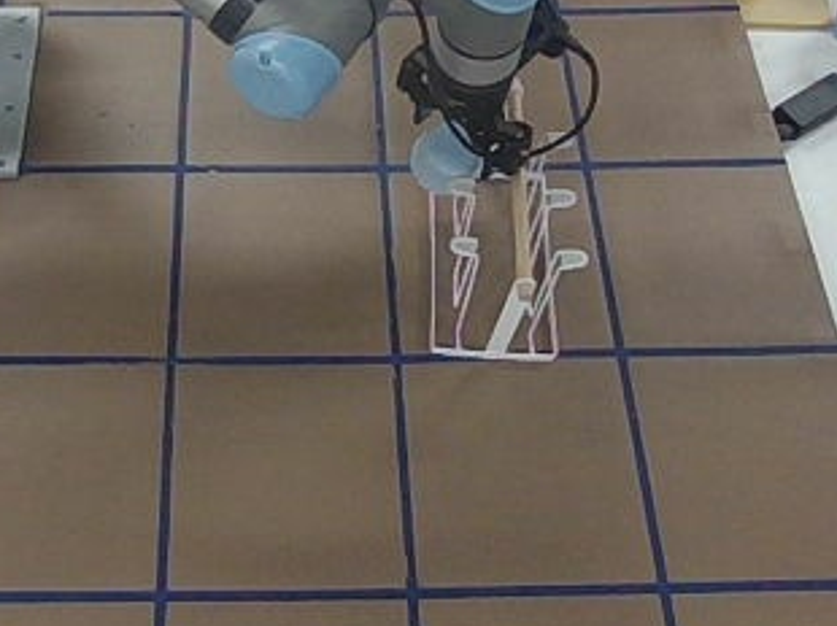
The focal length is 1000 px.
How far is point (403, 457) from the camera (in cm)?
100.9
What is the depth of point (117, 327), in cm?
108.3
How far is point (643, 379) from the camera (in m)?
1.047
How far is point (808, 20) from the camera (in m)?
1.378
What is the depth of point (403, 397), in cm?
103.9
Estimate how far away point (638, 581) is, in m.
0.946
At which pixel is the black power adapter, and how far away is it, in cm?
(835, 90), 130.3 cm
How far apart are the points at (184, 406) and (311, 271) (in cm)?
20.7
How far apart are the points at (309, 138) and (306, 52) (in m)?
0.485
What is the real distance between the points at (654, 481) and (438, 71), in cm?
47.4
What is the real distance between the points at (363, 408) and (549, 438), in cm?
19.1
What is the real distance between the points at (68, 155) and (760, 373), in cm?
80.7
